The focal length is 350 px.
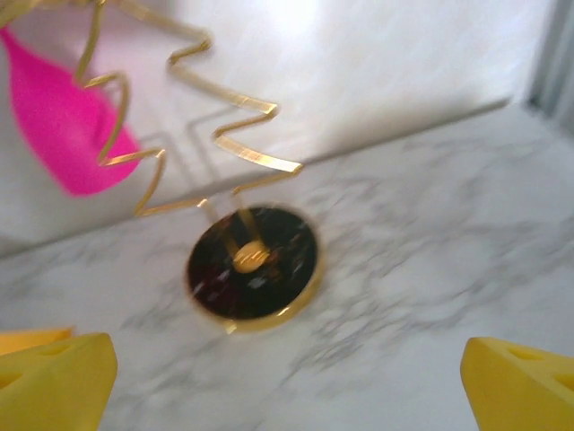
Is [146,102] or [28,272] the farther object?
[28,272]

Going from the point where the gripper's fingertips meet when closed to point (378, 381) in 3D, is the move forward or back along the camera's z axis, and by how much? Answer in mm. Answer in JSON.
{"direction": "forward", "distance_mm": 200}

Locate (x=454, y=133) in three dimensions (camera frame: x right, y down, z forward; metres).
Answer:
(0.223, -0.113, 0.468)

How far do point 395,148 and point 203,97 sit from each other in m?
0.26

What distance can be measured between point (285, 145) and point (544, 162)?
31.0cm

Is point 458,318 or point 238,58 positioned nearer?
point 458,318

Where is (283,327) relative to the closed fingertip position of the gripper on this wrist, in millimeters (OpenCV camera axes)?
(-3, 70, 251)

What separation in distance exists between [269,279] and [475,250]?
0.684 feet

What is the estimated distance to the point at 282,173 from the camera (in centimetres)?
48.9

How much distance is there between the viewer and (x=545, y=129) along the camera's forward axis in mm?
435

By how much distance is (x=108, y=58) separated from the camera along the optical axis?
1.166 ft

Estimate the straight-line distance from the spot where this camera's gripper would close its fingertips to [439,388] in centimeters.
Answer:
24.4

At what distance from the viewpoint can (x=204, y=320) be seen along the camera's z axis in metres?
0.37

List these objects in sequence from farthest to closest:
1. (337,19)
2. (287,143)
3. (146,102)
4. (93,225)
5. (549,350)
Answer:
(93,225) → (287,143) → (146,102) → (337,19) → (549,350)

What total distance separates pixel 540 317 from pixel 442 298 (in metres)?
0.08

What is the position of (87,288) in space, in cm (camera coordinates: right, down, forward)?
(-24.8, 8.7, 43.6)

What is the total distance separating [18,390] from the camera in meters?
0.06

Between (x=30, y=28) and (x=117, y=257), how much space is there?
10.42 inches

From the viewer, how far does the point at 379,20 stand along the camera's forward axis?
38.1 centimetres

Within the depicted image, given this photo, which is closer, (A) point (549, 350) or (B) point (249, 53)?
(A) point (549, 350)

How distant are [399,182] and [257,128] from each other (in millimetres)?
191

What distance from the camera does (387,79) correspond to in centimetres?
43.7

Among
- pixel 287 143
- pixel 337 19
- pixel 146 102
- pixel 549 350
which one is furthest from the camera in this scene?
pixel 287 143

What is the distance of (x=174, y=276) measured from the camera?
41.8 centimetres

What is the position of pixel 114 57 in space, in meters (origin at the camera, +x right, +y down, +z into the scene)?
(-0.175, -0.163, 0.356)

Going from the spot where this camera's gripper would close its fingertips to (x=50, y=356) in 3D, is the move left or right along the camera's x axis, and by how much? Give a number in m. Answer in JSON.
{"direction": "left", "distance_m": 0.052}

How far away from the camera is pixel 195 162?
47.1 centimetres
